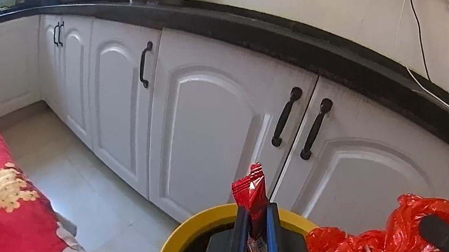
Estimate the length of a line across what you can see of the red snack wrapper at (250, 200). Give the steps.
True size ≈ 3.4 cm
Edges: (246, 175), (258, 238)
Apparent size = sqrt((258 - 246)^2 + (238 - 175)^2) = 64 px
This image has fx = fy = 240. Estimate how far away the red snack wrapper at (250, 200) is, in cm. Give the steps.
Depth = focal length * true size / apparent size = 240 * 3.4 / 64 = 12.8 cm
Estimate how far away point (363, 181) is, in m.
0.429
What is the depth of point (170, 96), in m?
0.564
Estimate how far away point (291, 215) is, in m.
0.356
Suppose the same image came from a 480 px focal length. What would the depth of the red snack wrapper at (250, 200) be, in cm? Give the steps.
Depth = focal length * true size / apparent size = 480 * 3.4 / 64 = 25.5 cm
